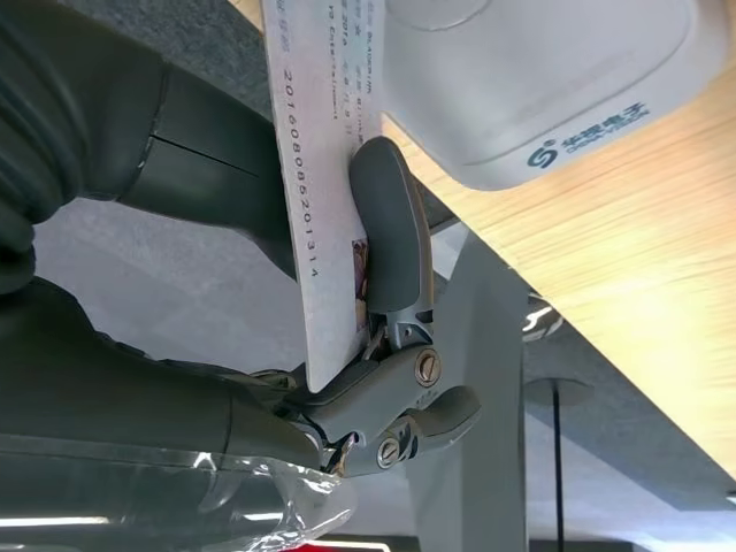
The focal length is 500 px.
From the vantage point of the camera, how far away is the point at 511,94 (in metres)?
0.137

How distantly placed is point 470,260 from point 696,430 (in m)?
0.925

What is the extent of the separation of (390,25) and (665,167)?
122 millimetres

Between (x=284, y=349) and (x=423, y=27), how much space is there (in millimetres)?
2289

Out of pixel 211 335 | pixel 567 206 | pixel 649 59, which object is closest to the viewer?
pixel 649 59

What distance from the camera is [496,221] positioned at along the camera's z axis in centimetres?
22.1

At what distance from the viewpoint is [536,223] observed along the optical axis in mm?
218

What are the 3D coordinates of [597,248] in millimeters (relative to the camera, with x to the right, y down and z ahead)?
(106, -12, 226)

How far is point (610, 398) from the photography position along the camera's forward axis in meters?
2.184

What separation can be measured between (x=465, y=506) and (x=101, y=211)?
1.447 meters

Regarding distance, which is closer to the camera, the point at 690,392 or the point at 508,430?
the point at 690,392

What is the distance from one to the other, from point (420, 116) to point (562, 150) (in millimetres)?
47

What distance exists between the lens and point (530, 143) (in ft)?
0.497

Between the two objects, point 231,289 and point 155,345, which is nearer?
point 231,289

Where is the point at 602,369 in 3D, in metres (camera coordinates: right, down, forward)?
(0.952, 0.382, 1.984)

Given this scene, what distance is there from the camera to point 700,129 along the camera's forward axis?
0.550 feet

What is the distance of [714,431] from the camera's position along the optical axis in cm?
37.0

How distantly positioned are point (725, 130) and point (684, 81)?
51 millimetres

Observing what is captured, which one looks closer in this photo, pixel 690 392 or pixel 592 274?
pixel 592 274

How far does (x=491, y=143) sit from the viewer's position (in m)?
0.152

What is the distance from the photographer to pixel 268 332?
2225mm

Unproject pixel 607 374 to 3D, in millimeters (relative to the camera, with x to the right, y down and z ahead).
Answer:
(985, 404, 2001)

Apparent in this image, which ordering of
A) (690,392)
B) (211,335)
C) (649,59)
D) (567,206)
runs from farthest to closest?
(211,335) → (690,392) → (567,206) → (649,59)
